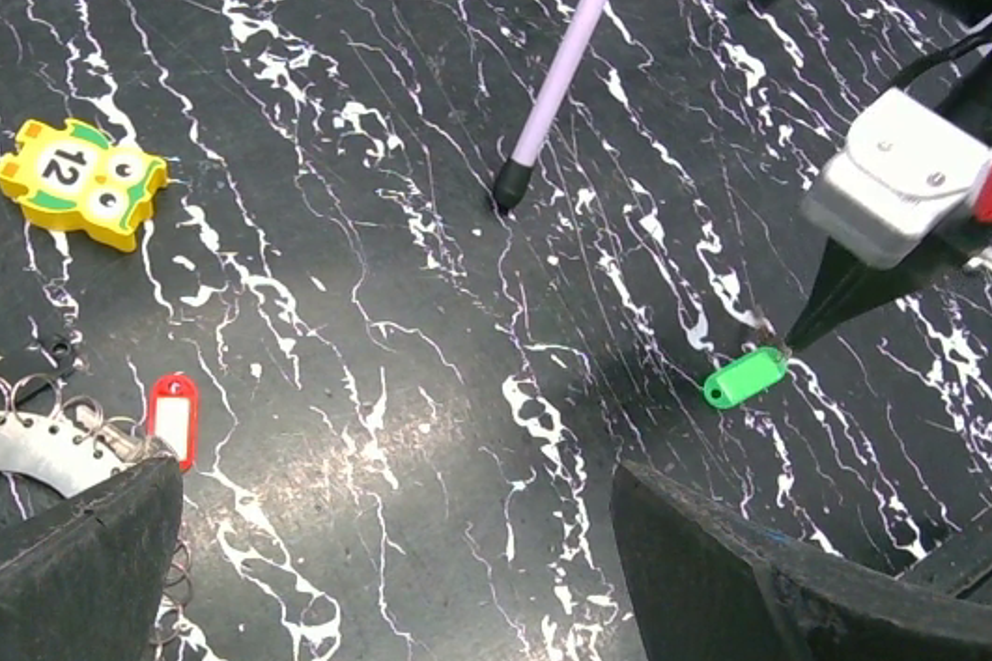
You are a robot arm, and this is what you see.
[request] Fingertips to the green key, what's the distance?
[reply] ~34.6cm
